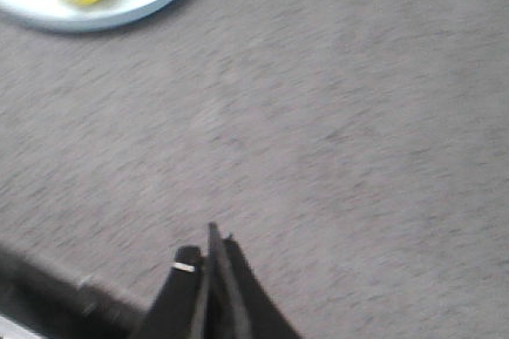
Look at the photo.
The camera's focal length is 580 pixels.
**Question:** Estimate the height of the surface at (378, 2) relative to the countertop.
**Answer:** 0.000 m

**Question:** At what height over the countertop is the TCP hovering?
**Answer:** 0.173 m

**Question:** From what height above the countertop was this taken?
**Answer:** 0.284 m

